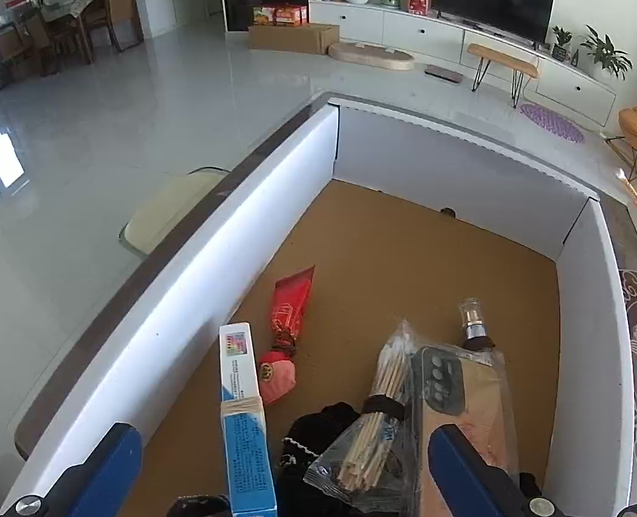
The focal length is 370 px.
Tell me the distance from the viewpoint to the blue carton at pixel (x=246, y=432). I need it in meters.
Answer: Approximately 0.17 m.
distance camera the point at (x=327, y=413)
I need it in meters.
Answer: 0.23 m or so.
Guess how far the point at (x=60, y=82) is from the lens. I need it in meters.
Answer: 2.72 m from the camera.
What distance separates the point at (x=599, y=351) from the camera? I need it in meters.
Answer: Roughly 0.22 m from the viewpoint.
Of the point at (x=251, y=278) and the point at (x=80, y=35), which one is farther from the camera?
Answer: I think the point at (x=80, y=35).
